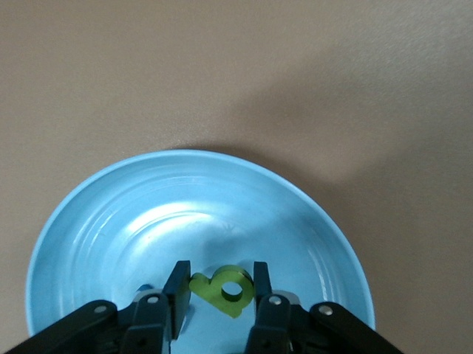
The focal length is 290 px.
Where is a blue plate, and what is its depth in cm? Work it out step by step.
Position in the image: (212, 209)
Opposite edges: (37, 243), (344, 237)
Apparent size = sqrt((344 - 37)**2 + (243 - 237)**2) = 307 px
Physical size ~ 16.9 cm
Depth = focal length * physical size / apparent size = 290 * 16.9 / 307 = 16.0 cm
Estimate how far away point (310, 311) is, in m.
0.112
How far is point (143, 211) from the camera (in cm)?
17.5
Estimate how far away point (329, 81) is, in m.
0.159
